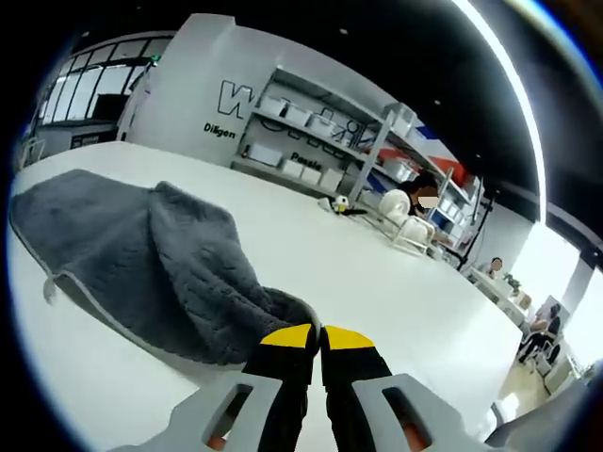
[request] What is the direct line distance between the point at (x=342, y=179) and the point at (x=409, y=128), in meters?
[reply] 1.25 meters
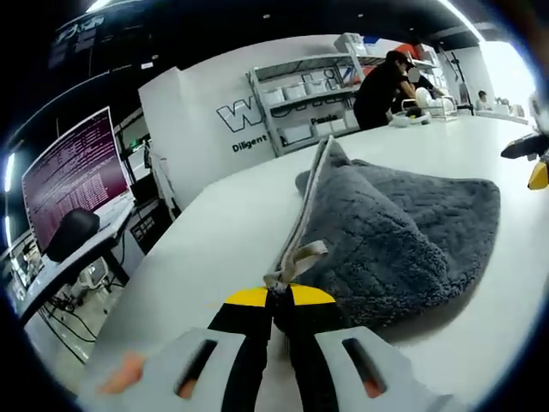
[request] What is the direct line distance between the white table at (x=214, y=249) and the folded grey towel at (x=395, y=232), in meters?
[reply] 0.26 meters
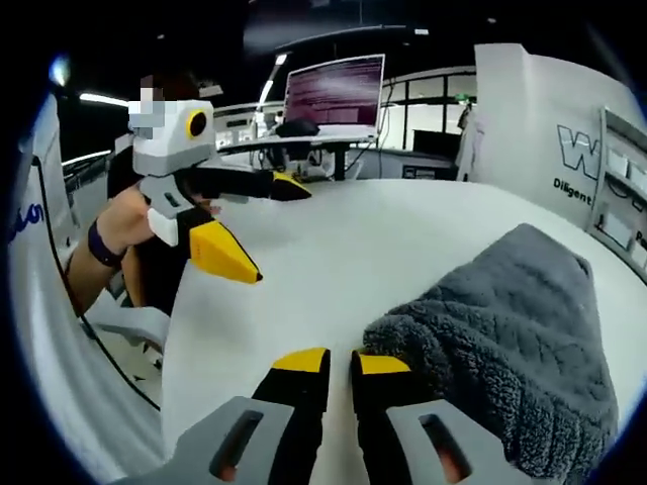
[request] What is the direct line distance between the point at (x=431, y=237) and the monitor at (x=335, y=91), in meters?
[reply] 0.50 meters
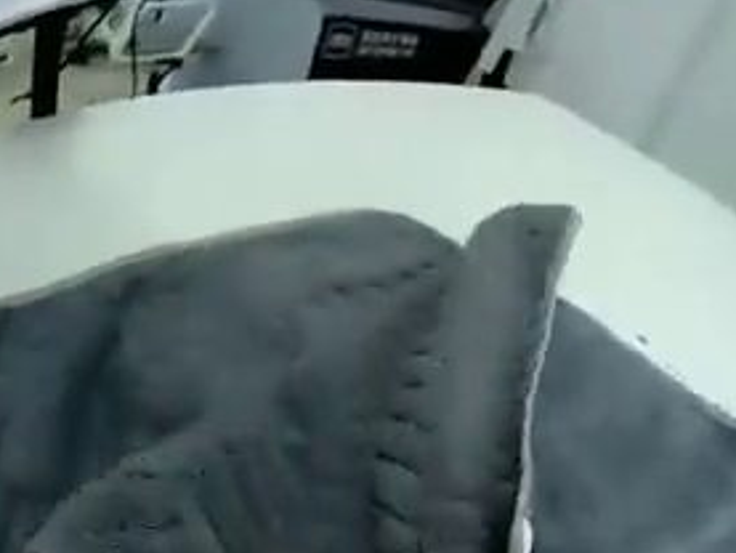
[request] What is the direct line distance between the point at (x=604, y=46) and the point at (x=224, y=54), in meters?
[reply] 1.65 meters
